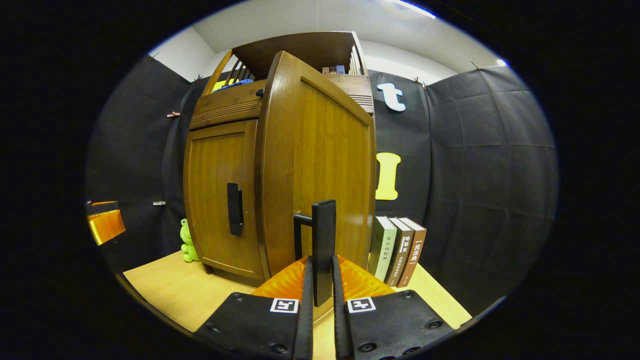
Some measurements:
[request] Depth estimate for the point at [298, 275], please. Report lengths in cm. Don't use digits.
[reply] ten centimetres
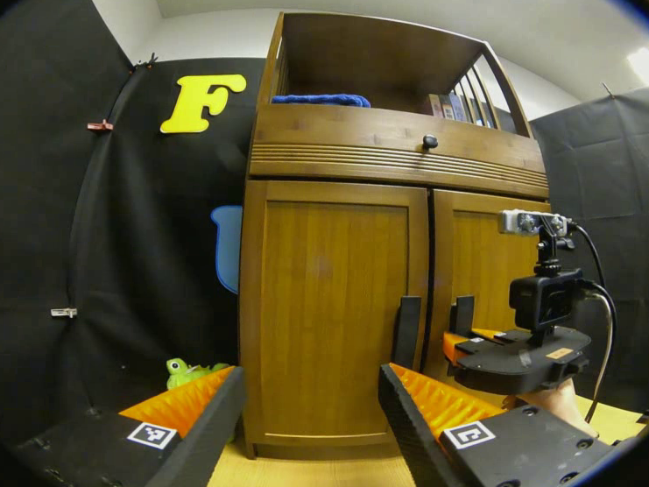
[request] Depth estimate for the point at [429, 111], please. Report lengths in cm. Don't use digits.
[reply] seventy-two centimetres
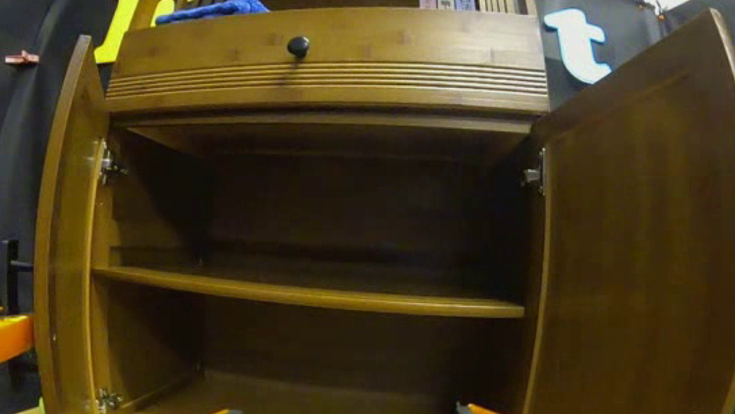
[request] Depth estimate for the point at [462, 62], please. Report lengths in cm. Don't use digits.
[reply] forty-six centimetres
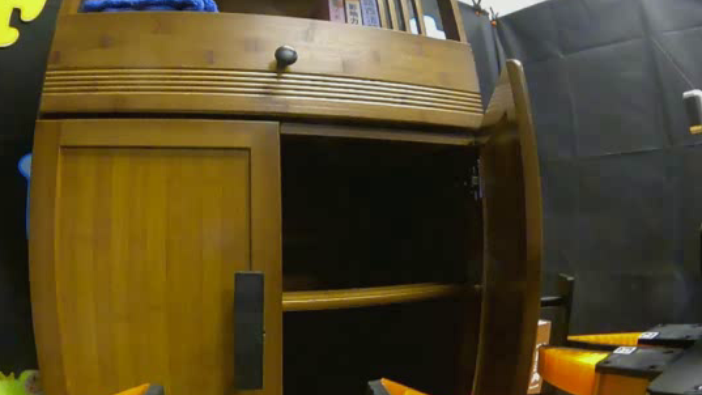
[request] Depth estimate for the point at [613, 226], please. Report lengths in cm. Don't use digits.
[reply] one hundred four centimetres
